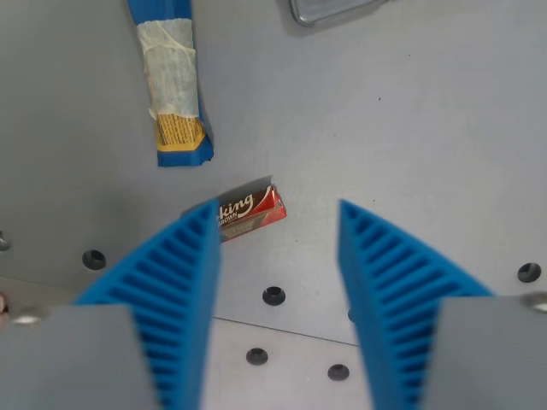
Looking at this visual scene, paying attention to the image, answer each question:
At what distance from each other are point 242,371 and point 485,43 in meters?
0.312

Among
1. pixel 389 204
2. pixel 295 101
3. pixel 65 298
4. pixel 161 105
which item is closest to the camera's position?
pixel 161 105

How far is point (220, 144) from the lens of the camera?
35.9 centimetres

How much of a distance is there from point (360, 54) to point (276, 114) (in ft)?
0.218

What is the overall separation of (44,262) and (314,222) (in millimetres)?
208

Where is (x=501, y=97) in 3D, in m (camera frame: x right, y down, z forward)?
(0.149, -0.075, 0.346)

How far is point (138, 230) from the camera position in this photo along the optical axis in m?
0.387

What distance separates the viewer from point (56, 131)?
0.356 meters

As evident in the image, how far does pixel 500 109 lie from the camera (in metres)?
0.349

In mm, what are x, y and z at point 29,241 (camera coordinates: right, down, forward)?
(-185, 23, 390)

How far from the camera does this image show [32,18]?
1.070 feet

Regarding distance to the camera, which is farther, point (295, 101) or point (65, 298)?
point (65, 298)

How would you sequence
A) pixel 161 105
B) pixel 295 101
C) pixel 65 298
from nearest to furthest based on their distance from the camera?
pixel 161 105 < pixel 295 101 < pixel 65 298

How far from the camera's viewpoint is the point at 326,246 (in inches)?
15.41

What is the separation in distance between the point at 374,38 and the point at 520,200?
159 millimetres

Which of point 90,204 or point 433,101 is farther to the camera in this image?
point 90,204

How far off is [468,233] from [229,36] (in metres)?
0.223

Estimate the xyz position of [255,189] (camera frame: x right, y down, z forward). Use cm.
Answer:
(-1.5, -1.6, 37.3)

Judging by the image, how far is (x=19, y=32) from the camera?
1.081ft

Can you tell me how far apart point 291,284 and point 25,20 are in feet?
0.846

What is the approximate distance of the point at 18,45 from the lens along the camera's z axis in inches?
13.11

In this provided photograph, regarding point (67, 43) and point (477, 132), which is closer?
point (67, 43)

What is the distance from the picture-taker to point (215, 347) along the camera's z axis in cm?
43.0
